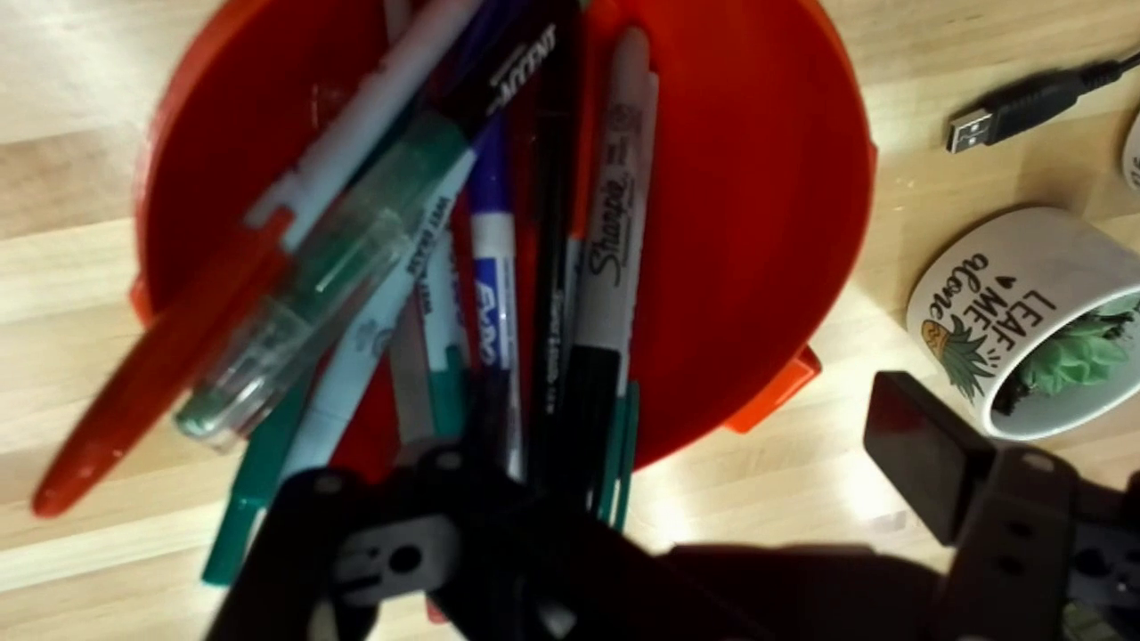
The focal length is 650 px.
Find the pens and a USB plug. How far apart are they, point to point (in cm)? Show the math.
Pens: at (500, 311), depth: about 14.9 cm
USB plug: at (1002, 117), depth: about 21.5 cm
Gap across the image: about 17.1 cm
Depth gap = 21.5 - 14.9 = 6.6 cm
Total distance = sqrt(gap across the image^2 + depth gap^2) = sqrt(17.1^2 + 6.6^2) = 18.3 cm
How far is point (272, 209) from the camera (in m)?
0.117
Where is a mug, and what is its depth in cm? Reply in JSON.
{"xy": [758, 222], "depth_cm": 16.2}
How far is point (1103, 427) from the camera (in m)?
0.397
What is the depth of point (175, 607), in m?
0.307
